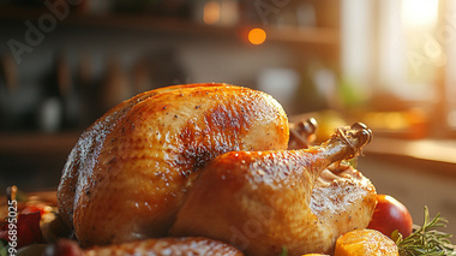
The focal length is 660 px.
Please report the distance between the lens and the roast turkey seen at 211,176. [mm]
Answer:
Approximately 667 millimeters.
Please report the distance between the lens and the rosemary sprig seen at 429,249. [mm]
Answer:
Approximately 743 millimeters.
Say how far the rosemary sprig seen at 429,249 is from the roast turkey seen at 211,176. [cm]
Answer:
The distance is about 26.0 centimeters.
